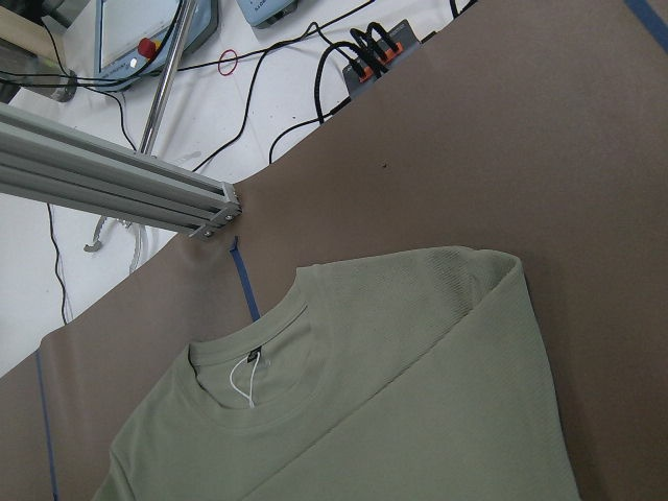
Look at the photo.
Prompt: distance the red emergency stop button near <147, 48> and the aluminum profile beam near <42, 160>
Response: 499 mm

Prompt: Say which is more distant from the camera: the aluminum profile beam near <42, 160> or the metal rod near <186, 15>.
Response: the metal rod

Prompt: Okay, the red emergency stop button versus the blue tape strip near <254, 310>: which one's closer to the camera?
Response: the blue tape strip

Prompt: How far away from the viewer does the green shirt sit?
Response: 382 mm

